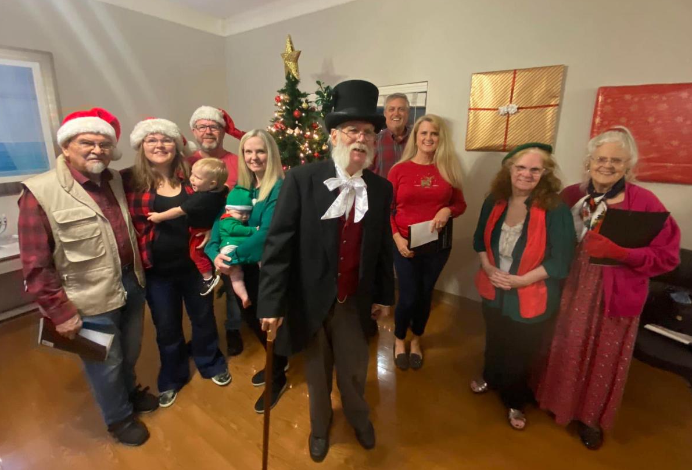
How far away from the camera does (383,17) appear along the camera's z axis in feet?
10.4

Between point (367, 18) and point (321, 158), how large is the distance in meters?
1.56

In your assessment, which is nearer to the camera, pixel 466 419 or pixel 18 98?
pixel 466 419

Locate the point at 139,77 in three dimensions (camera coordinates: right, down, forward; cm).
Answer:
(-224, -170, 370)

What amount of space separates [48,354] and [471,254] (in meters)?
3.56

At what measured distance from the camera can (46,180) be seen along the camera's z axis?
149cm

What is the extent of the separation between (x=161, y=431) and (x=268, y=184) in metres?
1.52

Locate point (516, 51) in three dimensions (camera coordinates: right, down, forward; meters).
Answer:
(1.29, -1.39, 2.61)

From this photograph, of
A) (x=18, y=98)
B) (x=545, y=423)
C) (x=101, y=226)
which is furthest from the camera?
(x=18, y=98)

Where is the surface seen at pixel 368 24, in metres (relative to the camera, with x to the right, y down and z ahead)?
(0.22, -2.01, 3.28)

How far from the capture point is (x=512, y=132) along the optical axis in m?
2.73

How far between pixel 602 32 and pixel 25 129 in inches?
178

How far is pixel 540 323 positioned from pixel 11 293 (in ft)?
13.9

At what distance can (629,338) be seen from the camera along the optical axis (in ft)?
5.43

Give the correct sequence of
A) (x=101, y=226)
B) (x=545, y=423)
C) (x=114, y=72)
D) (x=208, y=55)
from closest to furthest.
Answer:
(x=101, y=226) → (x=545, y=423) → (x=114, y=72) → (x=208, y=55)

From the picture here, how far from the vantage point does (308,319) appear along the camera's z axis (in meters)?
1.49

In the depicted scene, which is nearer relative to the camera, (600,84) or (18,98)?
(600,84)

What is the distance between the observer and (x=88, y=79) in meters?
3.34

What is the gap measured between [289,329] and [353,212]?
594 mm

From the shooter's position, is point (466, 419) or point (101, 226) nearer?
point (101, 226)

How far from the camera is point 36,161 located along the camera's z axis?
3.02m

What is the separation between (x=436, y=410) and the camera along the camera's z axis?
2078 millimetres

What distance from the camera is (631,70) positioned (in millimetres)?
2239
